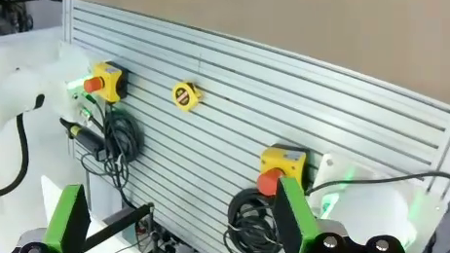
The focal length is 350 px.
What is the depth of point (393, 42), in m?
0.343
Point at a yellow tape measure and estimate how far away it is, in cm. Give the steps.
Position in the image: (187, 95)
Endpoints: (176, 85), (196, 105)
Span in the image = √((196 − 176)² + (105 − 85)²) = 28 px
Actual span ≈ 6.2 cm
Depth = focal length × actual span ÷ span in the image = 350 × 6.2 ÷ 28 = 77.5 cm
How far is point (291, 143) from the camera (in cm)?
61.7
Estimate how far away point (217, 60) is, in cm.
68.5
